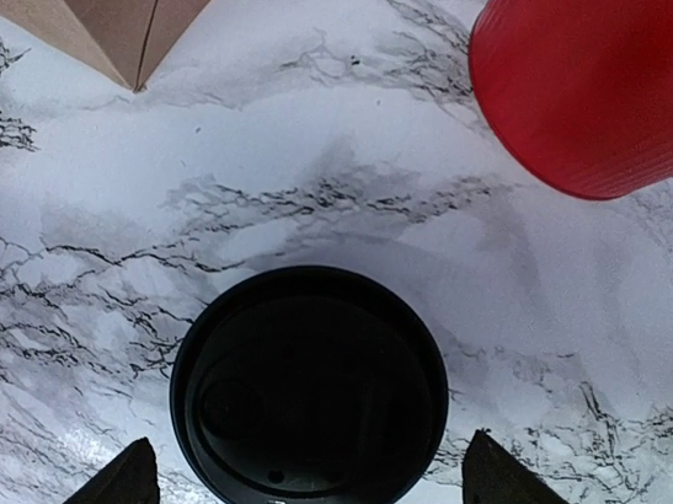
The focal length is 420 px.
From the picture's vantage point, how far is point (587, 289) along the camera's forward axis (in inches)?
6.05

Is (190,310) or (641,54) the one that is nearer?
(641,54)

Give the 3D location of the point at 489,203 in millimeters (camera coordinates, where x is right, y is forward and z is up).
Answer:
(58, 155, 18)

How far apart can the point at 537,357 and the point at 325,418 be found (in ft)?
0.295

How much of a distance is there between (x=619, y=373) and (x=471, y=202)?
3.96 inches

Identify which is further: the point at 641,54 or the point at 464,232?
the point at 464,232

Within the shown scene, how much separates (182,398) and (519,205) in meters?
0.139

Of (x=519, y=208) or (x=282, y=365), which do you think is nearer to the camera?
(x=282, y=365)

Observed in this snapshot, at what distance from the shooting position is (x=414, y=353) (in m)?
0.117

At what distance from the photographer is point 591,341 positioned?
152 mm

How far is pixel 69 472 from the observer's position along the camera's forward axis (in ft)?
0.452

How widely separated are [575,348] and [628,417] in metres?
0.048

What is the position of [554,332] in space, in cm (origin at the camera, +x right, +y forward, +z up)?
(8.7, 15.1, -3.2)

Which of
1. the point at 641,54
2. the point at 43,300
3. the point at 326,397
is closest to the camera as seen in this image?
the point at 641,54

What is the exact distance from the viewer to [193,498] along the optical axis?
140 mm

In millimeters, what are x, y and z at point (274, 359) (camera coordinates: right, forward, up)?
(-17, 114, -30)

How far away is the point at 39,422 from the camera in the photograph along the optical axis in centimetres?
13.9

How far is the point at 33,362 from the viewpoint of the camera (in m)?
0.141

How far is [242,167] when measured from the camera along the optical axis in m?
0.152

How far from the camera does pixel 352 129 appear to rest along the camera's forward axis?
0.509 ft

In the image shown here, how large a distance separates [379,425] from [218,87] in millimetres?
135

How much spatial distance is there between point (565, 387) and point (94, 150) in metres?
0.215

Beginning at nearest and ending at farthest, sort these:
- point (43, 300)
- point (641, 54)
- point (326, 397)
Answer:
point (641, 54) → point (326, 397) → point (43, 300)
